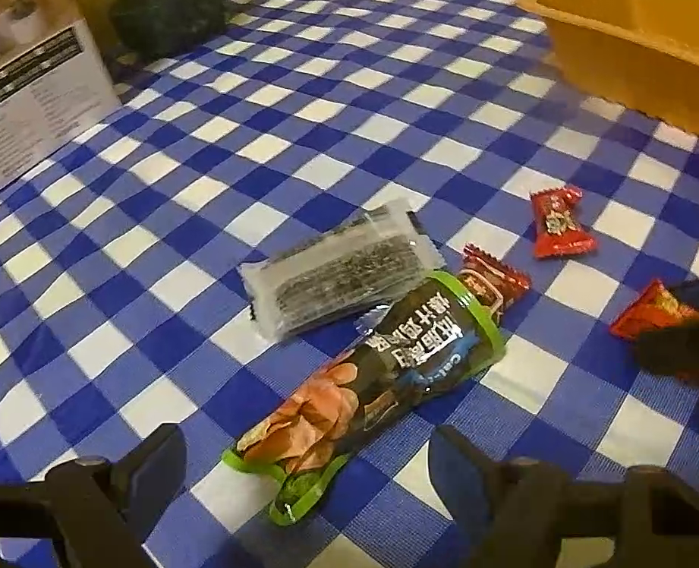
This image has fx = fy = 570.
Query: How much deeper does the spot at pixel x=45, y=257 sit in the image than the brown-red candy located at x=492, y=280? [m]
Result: 0.080m
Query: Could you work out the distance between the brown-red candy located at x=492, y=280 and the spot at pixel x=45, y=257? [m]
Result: 0.265m
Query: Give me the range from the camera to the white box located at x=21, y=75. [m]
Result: 0.369m
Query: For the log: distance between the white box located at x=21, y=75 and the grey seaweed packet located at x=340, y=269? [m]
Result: 0.318m
